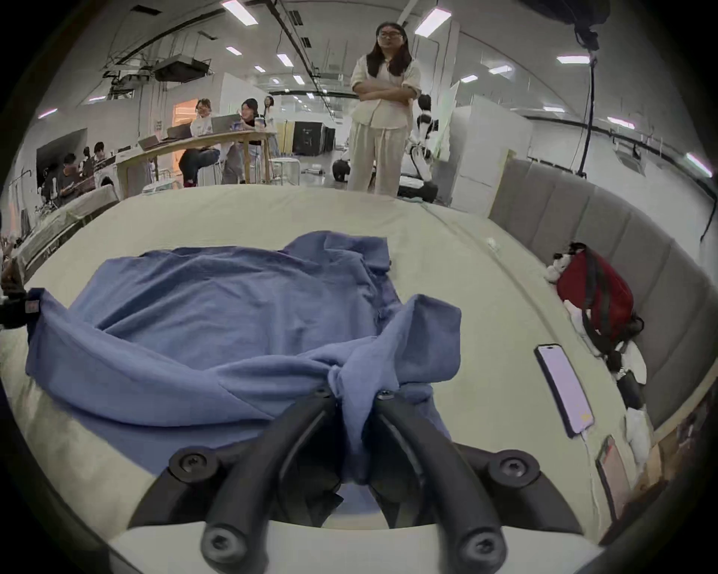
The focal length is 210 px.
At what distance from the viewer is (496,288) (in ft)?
1.217

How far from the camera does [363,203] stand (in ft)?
2.220

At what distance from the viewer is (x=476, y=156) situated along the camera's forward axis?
218.0cm

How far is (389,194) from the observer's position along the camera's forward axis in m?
1.280

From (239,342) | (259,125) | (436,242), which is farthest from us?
(259,125)

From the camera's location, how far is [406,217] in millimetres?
625

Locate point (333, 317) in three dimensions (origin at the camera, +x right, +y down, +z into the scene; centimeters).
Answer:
(-3.0, 3.6, 24.4)

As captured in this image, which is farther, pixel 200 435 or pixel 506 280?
pixel 506 280

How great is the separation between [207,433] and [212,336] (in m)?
0.112

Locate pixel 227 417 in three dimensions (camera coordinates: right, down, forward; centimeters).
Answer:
(-9.8, 9.7, 11.9)

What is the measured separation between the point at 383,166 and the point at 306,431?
4.475 feet

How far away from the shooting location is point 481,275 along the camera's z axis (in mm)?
401

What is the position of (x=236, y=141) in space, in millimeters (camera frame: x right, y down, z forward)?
(-938, -1121, 1203)

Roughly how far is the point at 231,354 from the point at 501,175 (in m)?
1.145

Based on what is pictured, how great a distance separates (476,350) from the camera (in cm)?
24.2

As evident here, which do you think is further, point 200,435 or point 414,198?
point 414,198

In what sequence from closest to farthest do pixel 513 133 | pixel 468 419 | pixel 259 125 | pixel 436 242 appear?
pixel 468 419 < pixel 436 242 < pixel 259 125 < pixel 513 133

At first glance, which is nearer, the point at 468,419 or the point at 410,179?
the point at 468,419

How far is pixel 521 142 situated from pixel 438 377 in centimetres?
341.0

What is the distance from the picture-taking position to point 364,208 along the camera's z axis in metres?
0.626

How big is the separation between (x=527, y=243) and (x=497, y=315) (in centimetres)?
58.2

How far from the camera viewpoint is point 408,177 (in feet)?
8.628

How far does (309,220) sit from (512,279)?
502 millimetres
